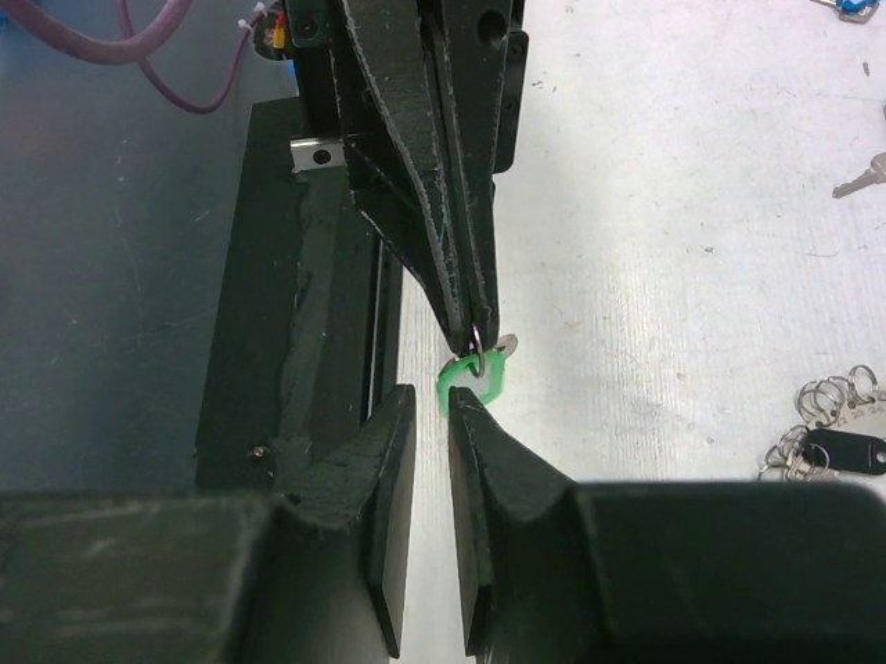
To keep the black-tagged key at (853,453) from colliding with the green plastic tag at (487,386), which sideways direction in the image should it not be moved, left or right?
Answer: Left
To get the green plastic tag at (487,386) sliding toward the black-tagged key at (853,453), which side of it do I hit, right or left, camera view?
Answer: Left
